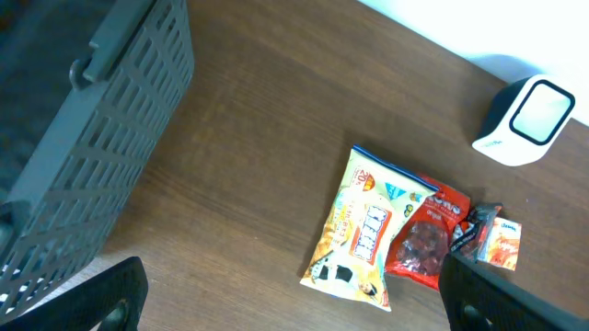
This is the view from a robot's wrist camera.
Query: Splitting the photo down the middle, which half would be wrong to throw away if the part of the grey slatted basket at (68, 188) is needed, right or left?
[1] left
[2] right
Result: 1
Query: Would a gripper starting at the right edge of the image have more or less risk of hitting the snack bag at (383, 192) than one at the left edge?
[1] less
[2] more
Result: 2
